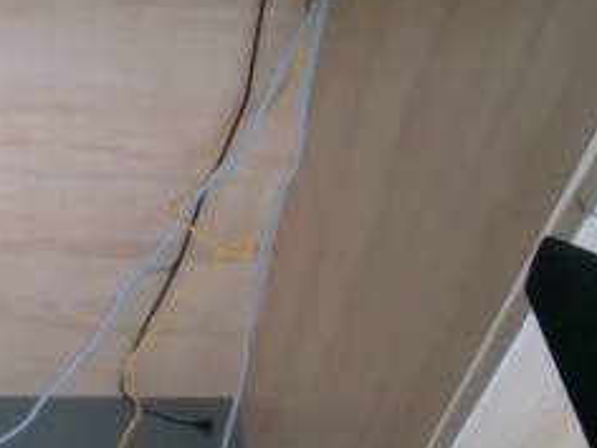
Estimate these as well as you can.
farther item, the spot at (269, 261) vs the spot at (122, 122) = The spot at (269, 261).
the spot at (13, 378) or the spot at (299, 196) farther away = The spot at (13, 378).
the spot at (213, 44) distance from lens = 883 mm.
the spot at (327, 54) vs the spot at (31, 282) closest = The spot at (327, 54).
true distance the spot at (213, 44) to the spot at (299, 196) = 190 mm.
